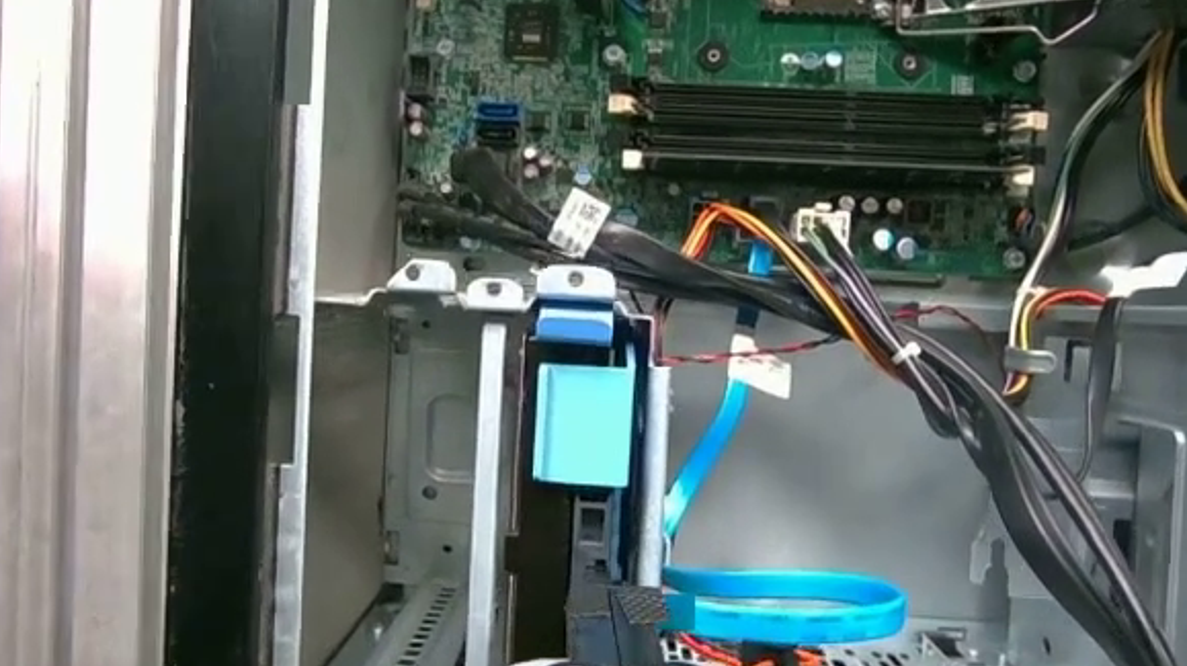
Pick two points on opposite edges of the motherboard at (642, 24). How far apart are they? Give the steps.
Real span ≈ 24.3 cm
Edges: (410, 9), (1040, 51)
Span in pixels = sqrt((1040 - 410)^2 + (51 - 9)^2) = 631 px
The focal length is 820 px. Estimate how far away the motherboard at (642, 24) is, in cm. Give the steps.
Distance = focal length * real span / span in pixels = 820 * 24.3 / 631 = 31.6 cm
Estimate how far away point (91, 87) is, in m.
0.350
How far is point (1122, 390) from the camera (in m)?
0.250
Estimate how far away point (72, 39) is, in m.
0.350
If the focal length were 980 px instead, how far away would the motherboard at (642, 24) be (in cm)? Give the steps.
Distance = focal length * real span / span in pixels = 980 * 24.3 / 631 = 37.7 cm
